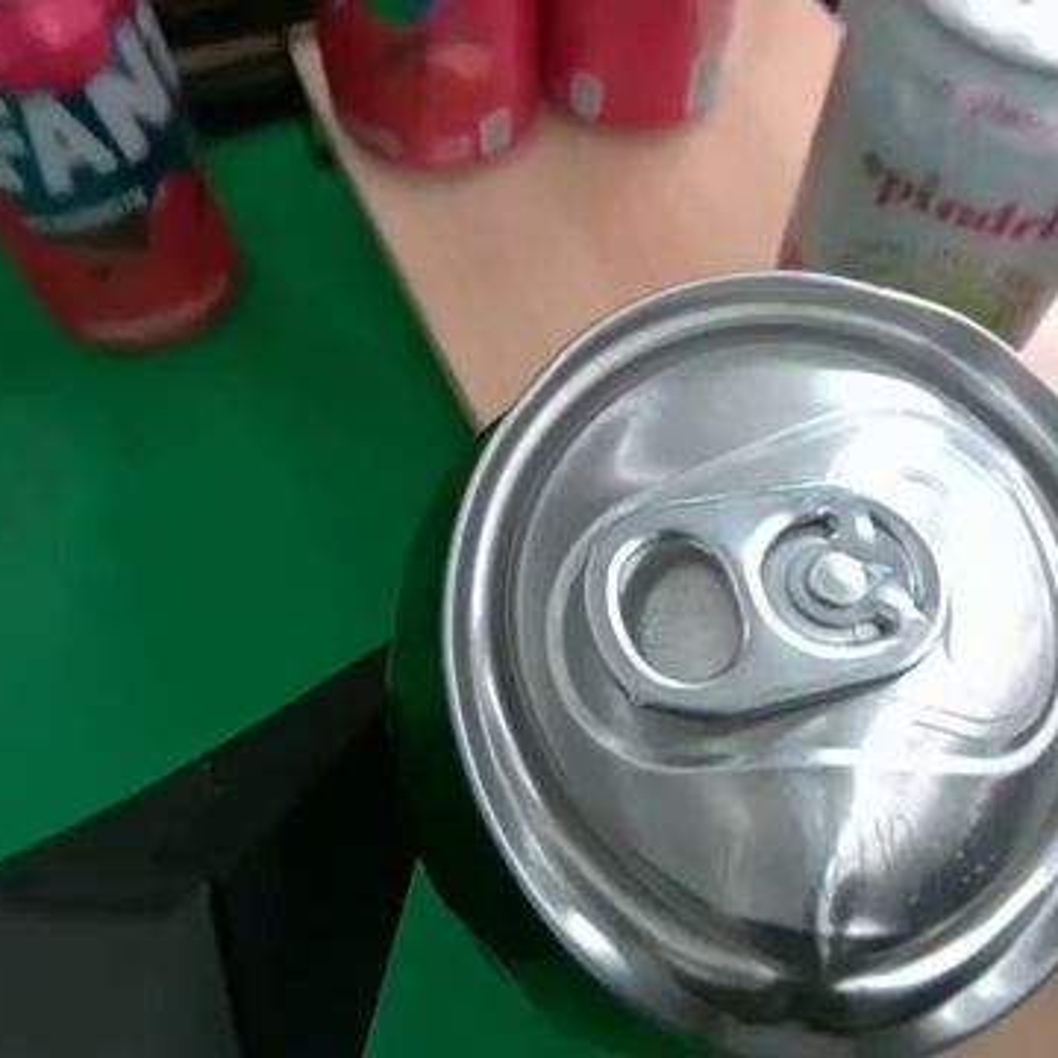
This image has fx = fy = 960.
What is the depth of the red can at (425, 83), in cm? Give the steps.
Real size ≈ 5.9 cm
Opposite edges: (330, 83), (536, 83)
Size in pixels = 536 − 330 = 206 px
Depth = focal length × real size / size in pixels = 960 × 5.9 / 206 = 27.5 cm
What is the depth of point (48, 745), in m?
0.246
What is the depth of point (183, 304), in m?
0.299
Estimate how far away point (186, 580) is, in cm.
27.2
